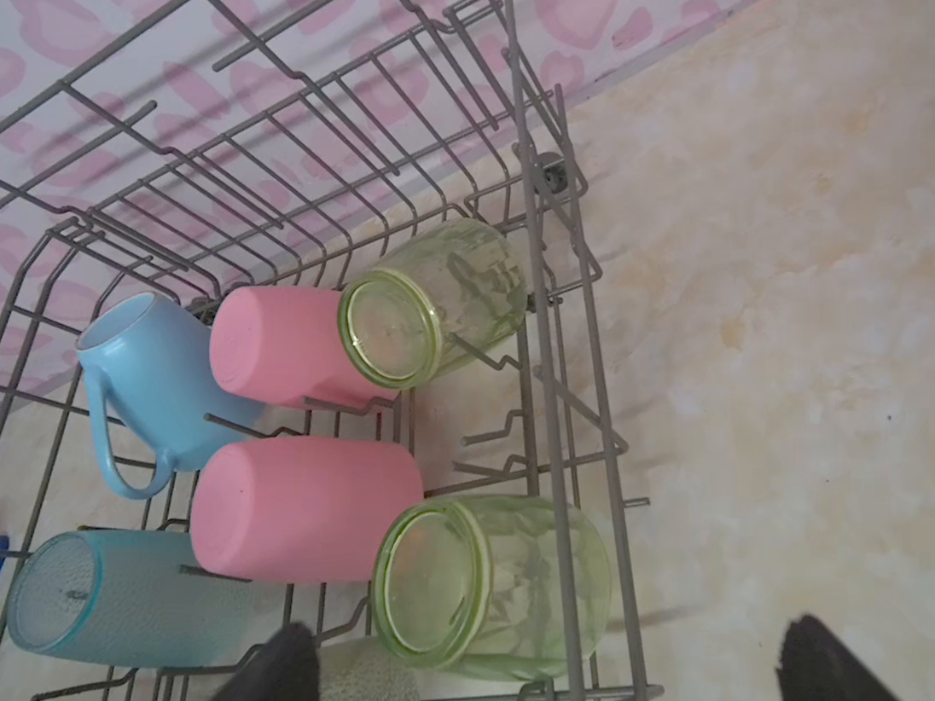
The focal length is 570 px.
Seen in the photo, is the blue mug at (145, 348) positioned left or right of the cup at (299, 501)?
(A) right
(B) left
(B) left
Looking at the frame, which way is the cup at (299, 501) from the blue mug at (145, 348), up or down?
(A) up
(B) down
(B) down
